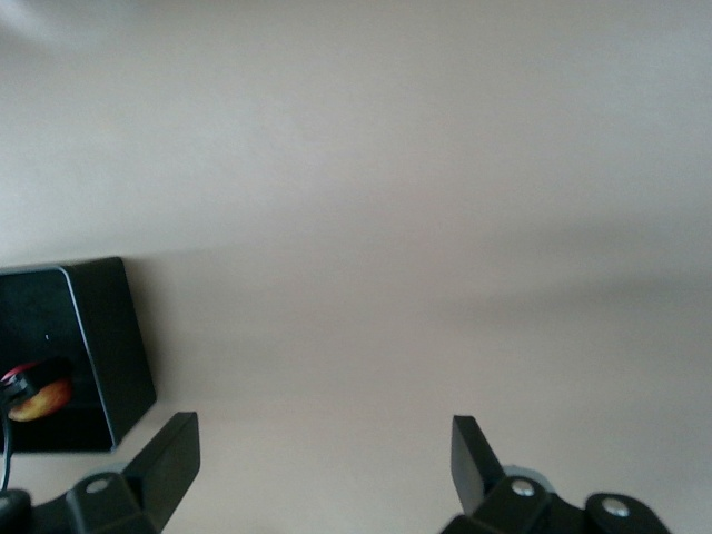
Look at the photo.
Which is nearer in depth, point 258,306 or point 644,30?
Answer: Point 644,30.
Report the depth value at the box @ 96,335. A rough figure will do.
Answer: 51 cm.
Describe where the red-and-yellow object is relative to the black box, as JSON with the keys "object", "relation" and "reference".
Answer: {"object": "red-and-yellow object", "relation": "in", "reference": "black box"}
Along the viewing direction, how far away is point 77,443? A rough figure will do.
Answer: 55 cm.
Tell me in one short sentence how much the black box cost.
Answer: The photo doesn't show what the black box cost, so I can't tell.
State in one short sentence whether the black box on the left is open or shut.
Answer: The black box is open.
